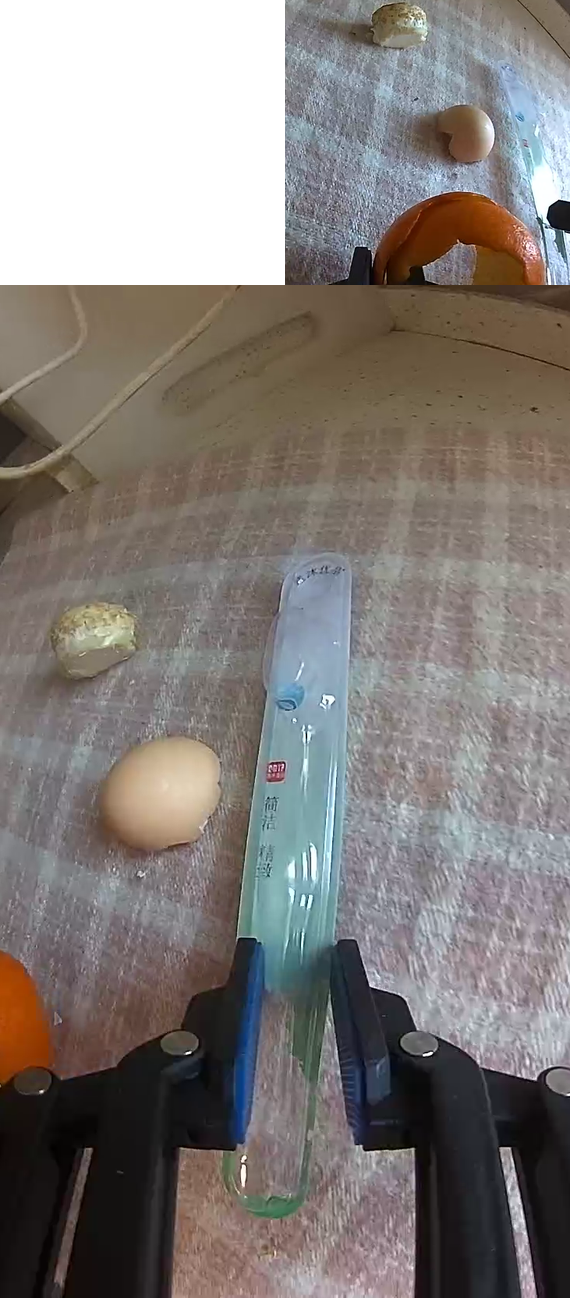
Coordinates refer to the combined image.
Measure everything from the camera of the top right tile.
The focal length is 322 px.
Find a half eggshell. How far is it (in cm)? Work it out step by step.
Pixel: (469, 132)
Edges: (454, 105), (482, 160)
Size in the image = sqrt((482 - 454)^2 + (160 - 105)^2) = 62 px
Real size: about 3.8 cm
Depth = focal length * real size / size in the image = 322 * 3.8 / 62 = 19.7 cm
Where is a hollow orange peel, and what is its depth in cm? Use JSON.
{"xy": [485, 244], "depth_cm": 10.1}
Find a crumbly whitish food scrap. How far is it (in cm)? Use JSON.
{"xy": [400, 24], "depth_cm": 19.1}
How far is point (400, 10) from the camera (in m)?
0.189
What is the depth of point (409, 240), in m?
0.104
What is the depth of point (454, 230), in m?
0.103
